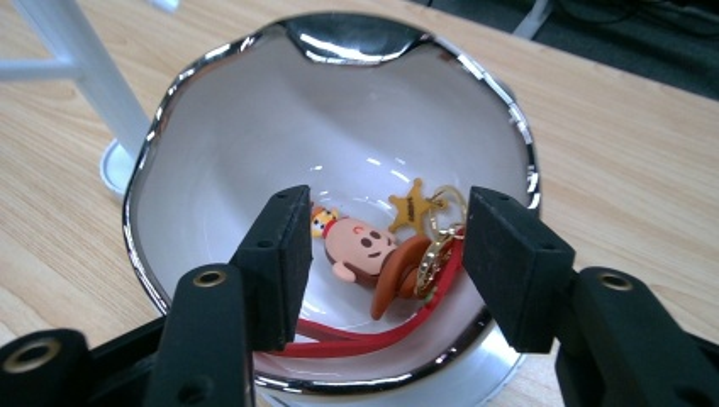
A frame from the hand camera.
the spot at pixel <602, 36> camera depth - 1.37 m.
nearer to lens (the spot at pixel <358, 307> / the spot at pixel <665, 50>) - The spot at pixel <358, 307>.
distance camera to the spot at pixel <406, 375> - 0.10 m.
